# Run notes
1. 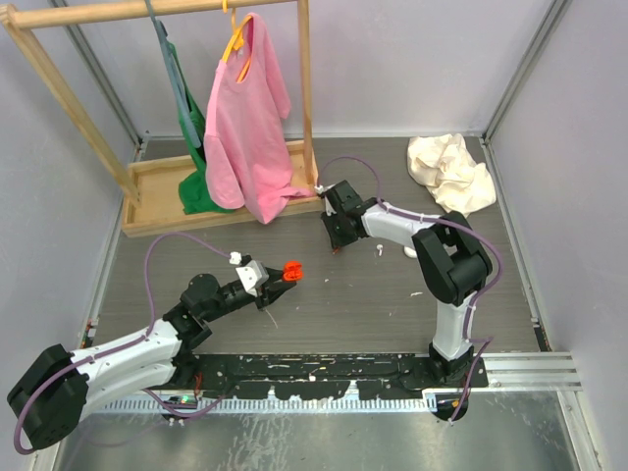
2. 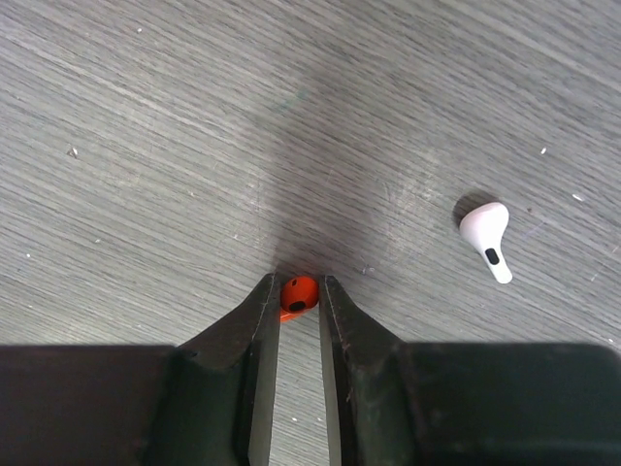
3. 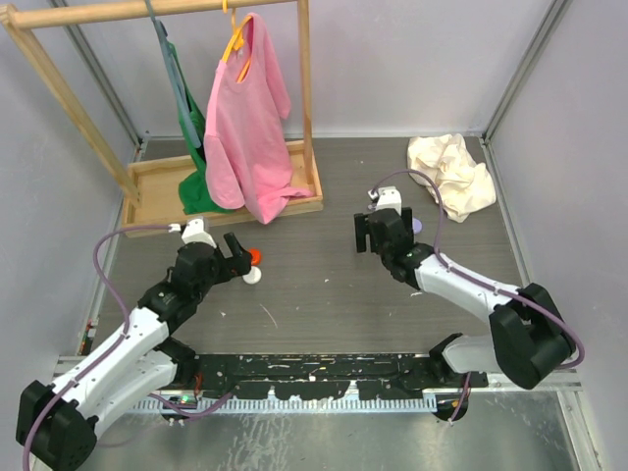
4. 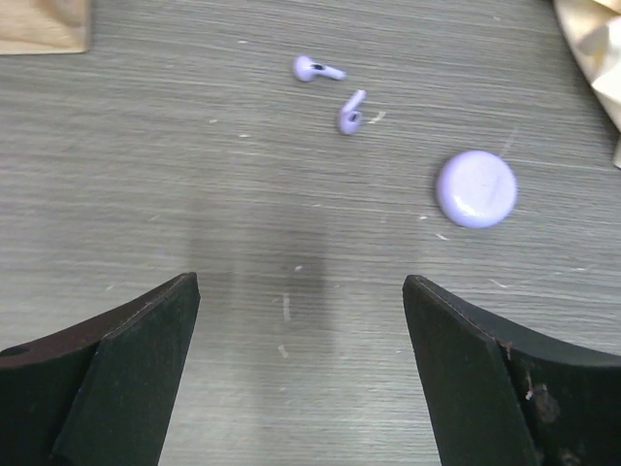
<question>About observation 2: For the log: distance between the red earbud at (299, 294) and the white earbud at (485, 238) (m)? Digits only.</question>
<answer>0.068</answer>
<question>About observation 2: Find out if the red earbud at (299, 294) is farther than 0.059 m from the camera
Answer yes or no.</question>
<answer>Yes.</answer>
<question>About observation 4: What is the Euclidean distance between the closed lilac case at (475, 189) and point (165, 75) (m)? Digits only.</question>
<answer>0.208</answer>
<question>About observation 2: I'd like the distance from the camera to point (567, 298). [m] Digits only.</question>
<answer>0.144</answer>
